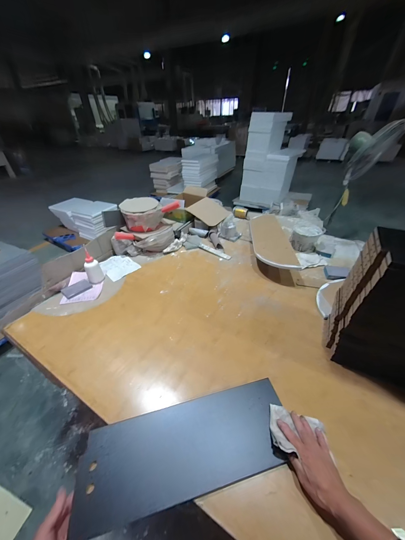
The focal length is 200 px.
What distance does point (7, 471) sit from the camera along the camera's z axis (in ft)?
3.08

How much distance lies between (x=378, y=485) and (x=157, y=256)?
3.230 feet

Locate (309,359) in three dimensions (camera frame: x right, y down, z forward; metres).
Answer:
(0.310, 0.260, 0.582)

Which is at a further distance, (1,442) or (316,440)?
(1,442)

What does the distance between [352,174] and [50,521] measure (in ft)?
8.13

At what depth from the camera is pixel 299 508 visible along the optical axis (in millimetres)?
369

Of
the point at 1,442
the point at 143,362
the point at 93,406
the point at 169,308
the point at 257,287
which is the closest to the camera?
the point at 93,406

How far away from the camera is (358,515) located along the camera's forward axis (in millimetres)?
322

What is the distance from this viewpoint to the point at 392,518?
1.228 ft

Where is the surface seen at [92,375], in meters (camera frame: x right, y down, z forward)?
(-0.295, 0.284, 0.538)

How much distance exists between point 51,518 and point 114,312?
0.47m

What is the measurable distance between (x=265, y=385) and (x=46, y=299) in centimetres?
86.7

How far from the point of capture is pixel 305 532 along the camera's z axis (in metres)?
0.35

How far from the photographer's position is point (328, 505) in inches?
13.35

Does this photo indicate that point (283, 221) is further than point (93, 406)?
Yes

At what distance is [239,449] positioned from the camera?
1.443 ft

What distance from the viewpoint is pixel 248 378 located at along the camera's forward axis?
54.6 cm

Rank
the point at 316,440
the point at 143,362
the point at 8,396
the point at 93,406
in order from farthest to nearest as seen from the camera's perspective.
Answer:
the point at 8,396
the point at 143,362
the point at 93,406
the point at 316,440

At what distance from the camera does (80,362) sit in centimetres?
56.4

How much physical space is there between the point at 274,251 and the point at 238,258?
0.581ft

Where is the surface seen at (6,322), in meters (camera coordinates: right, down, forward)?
(-0.751, 0.201, 0.770)

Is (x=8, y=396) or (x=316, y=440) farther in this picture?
(x=8, y=396)

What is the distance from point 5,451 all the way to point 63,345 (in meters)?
0.97
